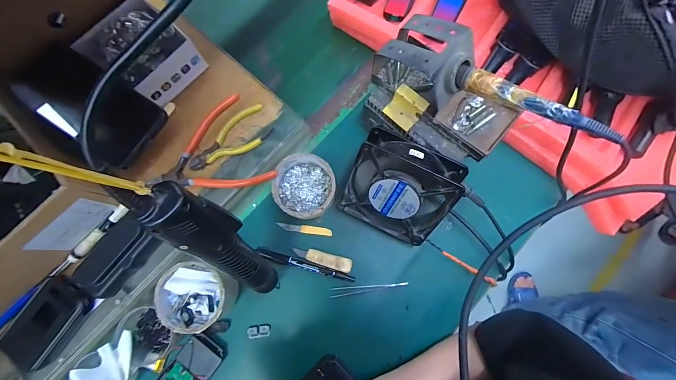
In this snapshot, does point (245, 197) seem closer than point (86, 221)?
No

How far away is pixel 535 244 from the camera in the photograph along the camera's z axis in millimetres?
1182

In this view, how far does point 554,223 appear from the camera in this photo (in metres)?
1.163

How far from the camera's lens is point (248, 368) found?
399 millimetres

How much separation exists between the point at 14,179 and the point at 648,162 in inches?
30.07

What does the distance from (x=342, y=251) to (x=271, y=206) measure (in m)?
0.118

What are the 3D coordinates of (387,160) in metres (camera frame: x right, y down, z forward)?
(0.059, -0.034, 0.358)

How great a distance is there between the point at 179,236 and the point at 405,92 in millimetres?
272

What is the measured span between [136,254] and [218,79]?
241mm

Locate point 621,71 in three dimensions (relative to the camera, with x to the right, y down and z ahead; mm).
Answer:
(318, -133, 341)

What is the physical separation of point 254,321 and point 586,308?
2.816 ft

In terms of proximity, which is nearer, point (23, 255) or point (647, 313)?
point (23, 255)

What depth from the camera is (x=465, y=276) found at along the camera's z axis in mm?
408

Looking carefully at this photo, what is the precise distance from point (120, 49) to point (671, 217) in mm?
1635

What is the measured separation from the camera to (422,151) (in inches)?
13.26

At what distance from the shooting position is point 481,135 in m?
0.345

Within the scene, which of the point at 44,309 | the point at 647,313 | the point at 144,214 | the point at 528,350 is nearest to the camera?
the point at 144,214

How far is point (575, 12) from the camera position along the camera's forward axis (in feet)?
1.130

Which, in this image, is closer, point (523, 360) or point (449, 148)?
point (523, 360)

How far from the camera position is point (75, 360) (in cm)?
34.8

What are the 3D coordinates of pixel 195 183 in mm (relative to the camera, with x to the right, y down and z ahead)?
(-176, -8, 375)

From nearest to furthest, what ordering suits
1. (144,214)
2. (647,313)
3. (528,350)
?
(144,214)
(528,350)
(647,313)

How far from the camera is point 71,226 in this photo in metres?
0.327
